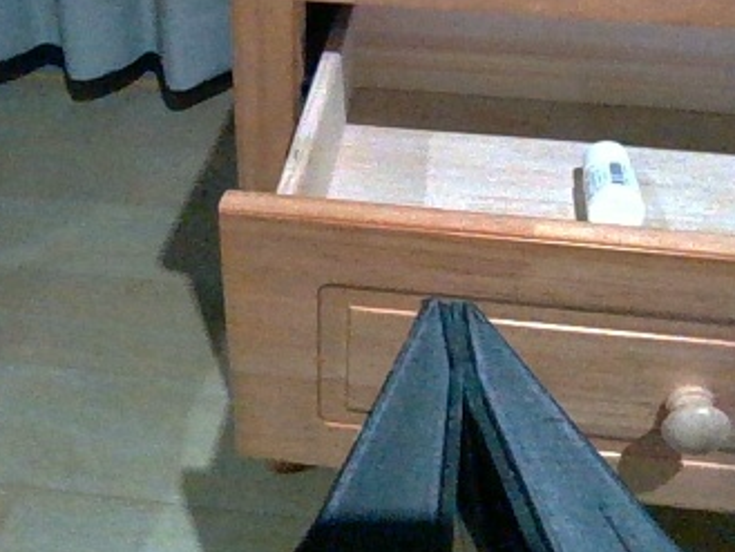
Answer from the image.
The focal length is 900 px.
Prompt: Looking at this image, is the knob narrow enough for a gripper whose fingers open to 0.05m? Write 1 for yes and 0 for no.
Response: 1

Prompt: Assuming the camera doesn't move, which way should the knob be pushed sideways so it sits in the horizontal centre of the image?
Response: left

